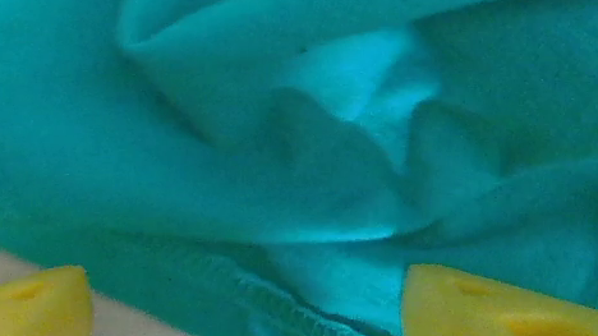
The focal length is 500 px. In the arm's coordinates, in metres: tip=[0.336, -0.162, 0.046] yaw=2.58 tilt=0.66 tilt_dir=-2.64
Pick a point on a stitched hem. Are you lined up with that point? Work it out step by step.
Stitched hem: at (321, 325)
Where the gripper would land if lowered straight down: (221, 273)
Offset right in the picture ≈ 0.020 m
Offset up in the picture ≈ -0.012 m
Picture right, in the arm's axes = (cos(yaw), sin(yaw)) = (cos(2.58), sin(2.58)) = (-0.846, 0.533)
Picture up, in the arm's axes = (-sin(yaw), cos(yaw)) = (-0.533, -0.846)
Move = offset right × picture right + offset up × picture up = 0.020 × (-0.846, 0.533) + (-0.012) × (-0.533, -0.846) = (-0.011, 0.021) m
New position = tip + move = (0.336, -0.162) + (-0.011, 0.021) = (0.325, -0.141) m
Length of the move = √((-0.011)² + 0.021²) = 0.024 m
Lined up (within 0.02 m)? 0.024 ≥ 0.02, so no
